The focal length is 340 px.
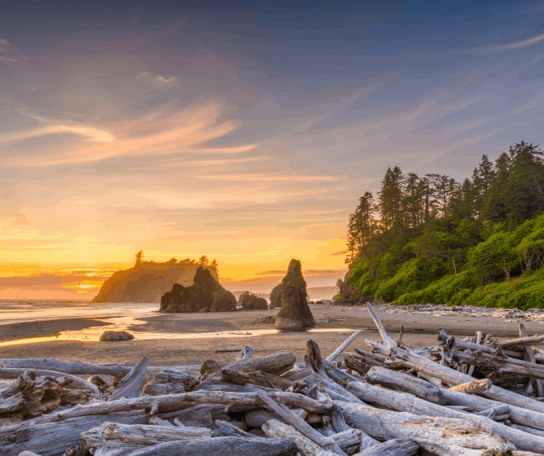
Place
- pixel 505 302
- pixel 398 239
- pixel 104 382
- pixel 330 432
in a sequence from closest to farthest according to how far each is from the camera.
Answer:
pixel 330 432 < pixel 104 382 < pixel 505 302 < pixel 398 239

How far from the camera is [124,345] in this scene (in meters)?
17.3

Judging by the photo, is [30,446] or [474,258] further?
[474,258]

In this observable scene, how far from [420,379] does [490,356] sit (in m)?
1.88

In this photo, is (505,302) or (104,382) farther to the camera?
(505,302)

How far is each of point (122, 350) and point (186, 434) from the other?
45.3 feet

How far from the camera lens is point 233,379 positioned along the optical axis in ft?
15.4

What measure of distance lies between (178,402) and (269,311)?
174 feet

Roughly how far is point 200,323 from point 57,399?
30.2 m

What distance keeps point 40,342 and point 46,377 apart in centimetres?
1760

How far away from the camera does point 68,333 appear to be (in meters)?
23.9

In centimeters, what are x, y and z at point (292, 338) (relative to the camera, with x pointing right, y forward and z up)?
(118, 1983, -635)

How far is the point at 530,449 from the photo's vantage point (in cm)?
397

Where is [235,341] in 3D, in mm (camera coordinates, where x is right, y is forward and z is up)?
(-1956, 18453, -6082)

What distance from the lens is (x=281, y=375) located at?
532 cm

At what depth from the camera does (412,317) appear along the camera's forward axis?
34.0m

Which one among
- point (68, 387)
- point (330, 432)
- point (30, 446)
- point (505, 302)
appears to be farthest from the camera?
point (505, 302)

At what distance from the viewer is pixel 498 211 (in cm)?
6172

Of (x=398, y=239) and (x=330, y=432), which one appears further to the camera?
(x=398, y=239)

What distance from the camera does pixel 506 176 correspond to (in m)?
69.4

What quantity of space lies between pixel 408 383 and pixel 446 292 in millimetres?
51367

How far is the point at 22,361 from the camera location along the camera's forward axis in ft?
20.0

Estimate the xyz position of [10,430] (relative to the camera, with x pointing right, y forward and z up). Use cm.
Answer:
(-271, 355, -209)
